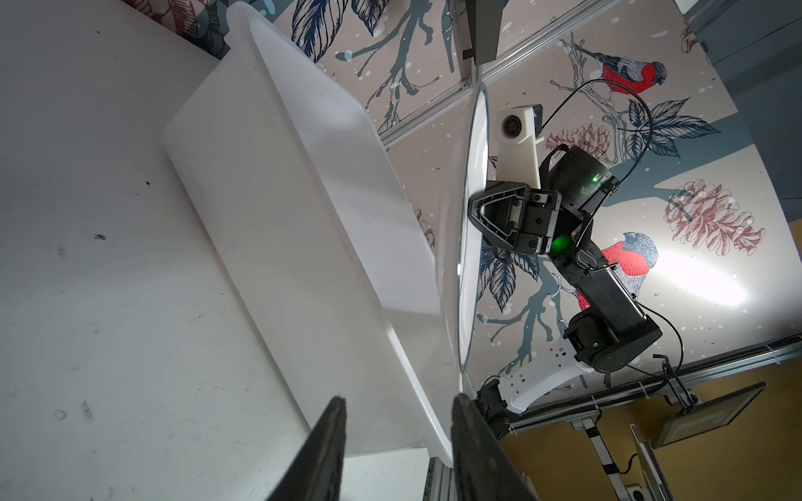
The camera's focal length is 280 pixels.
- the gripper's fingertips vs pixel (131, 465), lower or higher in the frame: higher
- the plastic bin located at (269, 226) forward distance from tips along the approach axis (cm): 17.0
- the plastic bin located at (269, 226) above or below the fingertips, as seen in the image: above
